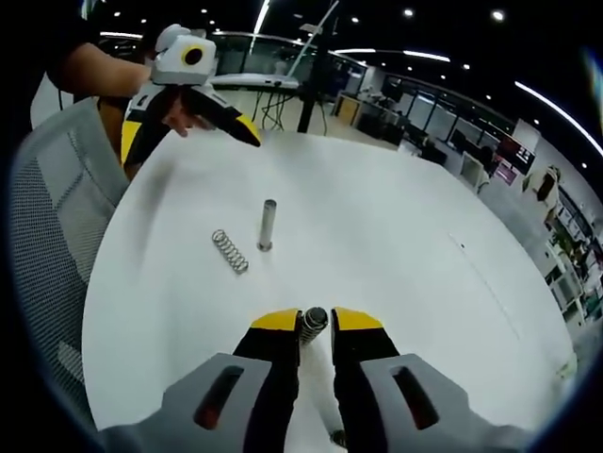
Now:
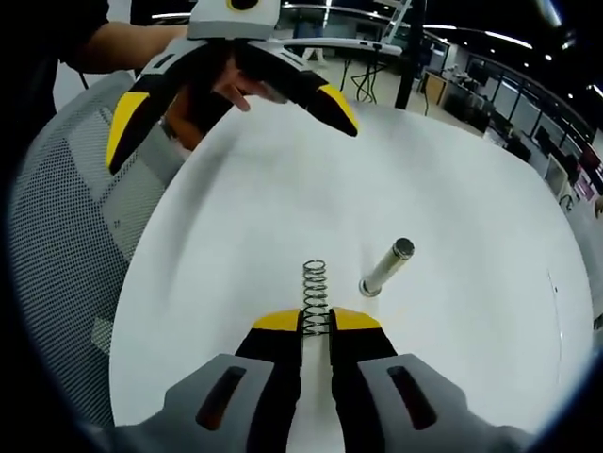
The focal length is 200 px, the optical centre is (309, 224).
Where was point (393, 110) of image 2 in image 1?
[296, 134]
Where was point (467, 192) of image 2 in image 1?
[348, 186]
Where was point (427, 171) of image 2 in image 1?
[311, 176]
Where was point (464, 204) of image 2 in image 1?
[343, 194]
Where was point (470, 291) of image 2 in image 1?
[348, 245]
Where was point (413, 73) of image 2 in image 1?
[312, 100]
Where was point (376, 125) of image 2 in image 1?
[274, 148]
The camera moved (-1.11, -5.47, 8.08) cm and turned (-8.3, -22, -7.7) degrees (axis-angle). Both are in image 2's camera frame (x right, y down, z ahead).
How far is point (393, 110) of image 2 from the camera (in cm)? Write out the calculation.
Match in image 1: (296, 134)
Lens distortion: too large to triangulate
Depth ≈ 38.5 cm
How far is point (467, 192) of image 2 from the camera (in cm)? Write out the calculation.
Match in image 1: (348, 186)
Lens distortion: too large to triangulate
Depth ≈ 21.5 cm
